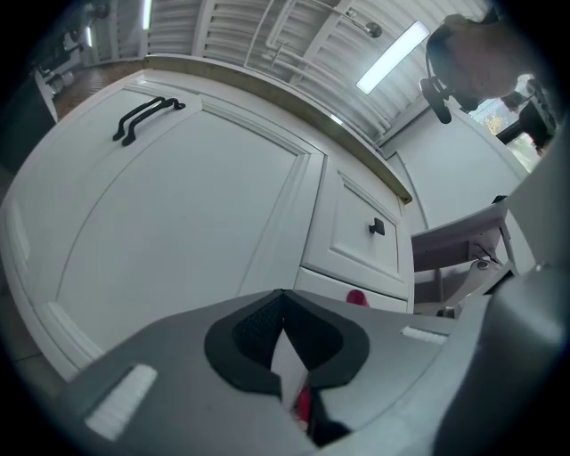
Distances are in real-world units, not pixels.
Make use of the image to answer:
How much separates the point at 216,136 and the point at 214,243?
156mm

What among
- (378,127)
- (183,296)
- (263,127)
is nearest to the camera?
(183,296)

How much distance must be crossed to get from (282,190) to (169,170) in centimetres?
14.1

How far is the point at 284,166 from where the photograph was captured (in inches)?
7.56

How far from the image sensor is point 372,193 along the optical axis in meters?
0.269

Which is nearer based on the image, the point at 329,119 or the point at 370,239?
the point at 370,239

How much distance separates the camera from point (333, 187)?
0.213m

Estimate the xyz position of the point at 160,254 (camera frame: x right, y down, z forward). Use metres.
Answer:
(-0.113, 0.026, 0.095)

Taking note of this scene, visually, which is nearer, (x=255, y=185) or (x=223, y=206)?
(x=223, y=206)

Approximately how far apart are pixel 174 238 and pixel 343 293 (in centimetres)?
19.7

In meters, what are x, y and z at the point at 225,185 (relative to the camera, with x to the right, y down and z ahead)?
(-0.068, -0.046, 0.144)

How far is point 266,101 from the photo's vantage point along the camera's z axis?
24.4cm

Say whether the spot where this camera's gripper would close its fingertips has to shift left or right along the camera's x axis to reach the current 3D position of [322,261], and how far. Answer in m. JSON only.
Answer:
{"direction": "right", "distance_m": 0.037}

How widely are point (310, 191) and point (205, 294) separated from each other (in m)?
0.177

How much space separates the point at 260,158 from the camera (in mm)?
179

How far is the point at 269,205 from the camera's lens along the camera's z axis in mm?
158

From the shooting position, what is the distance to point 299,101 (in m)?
0.237

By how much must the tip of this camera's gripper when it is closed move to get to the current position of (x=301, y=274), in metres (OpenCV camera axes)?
(0.010, -0.001, 0.029)

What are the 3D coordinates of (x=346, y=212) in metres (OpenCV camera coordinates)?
(0.104, -0.023, 0.215)

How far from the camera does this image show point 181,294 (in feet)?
0.302

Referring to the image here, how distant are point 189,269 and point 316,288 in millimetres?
130

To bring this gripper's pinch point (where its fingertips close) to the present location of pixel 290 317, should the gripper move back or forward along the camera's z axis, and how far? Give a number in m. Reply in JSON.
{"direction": "back", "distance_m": 0.021}

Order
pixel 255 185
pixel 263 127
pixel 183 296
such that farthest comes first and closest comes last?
pixel 263 127 → pixel 255 185 → pixel 183 296

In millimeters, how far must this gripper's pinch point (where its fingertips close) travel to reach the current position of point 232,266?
60

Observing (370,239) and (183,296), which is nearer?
(183,296)

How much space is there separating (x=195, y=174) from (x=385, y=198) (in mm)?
397

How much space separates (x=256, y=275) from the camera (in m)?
0.123
